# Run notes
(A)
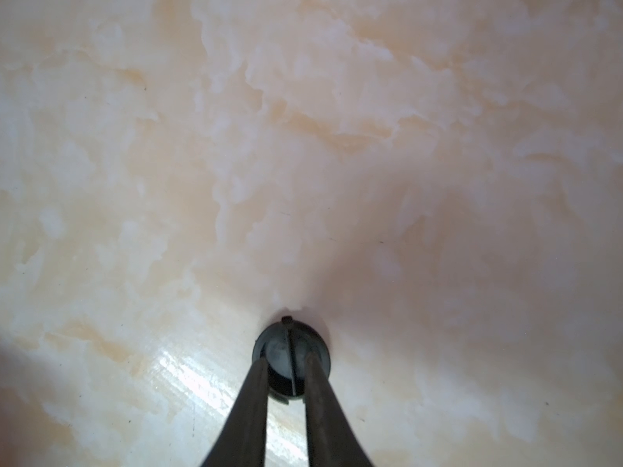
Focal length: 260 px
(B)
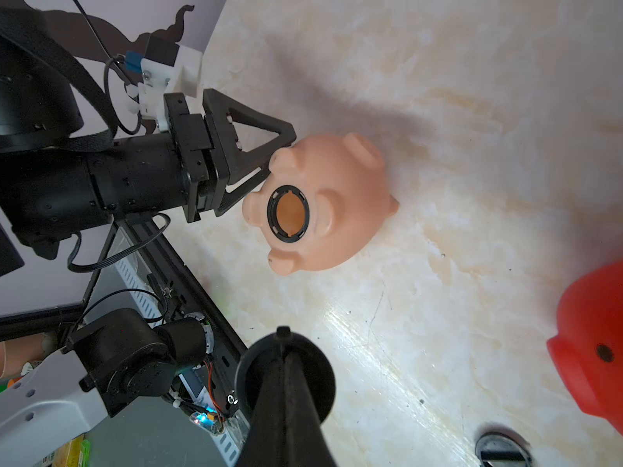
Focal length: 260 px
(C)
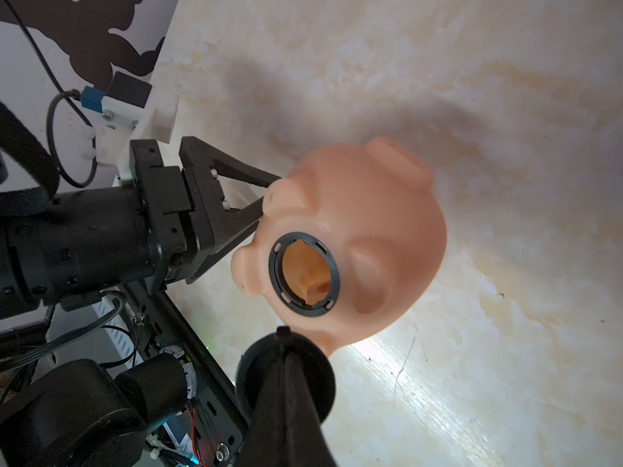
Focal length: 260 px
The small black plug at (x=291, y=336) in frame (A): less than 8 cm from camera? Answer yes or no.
No.

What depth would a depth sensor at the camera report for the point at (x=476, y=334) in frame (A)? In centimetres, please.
Around 13 cm.

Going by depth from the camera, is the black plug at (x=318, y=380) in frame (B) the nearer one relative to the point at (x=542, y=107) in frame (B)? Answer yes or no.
Yes.

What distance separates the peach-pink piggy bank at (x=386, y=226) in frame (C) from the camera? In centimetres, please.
Around 12 cm.

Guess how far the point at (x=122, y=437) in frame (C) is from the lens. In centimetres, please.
Around 19 cm.

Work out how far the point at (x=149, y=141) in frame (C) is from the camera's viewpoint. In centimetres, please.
Around 14 cm.

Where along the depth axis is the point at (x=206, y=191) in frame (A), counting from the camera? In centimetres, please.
Around 13 cm.

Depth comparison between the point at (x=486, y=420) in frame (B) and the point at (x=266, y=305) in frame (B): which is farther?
The point at (x=266, y=305) in frame (B).

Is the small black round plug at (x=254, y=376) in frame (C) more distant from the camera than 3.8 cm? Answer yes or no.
Yes.

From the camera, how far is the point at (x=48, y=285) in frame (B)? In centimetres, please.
Around 46 cm.

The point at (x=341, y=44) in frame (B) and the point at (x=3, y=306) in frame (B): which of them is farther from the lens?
The point at (x=3, y=306) in frame (B).

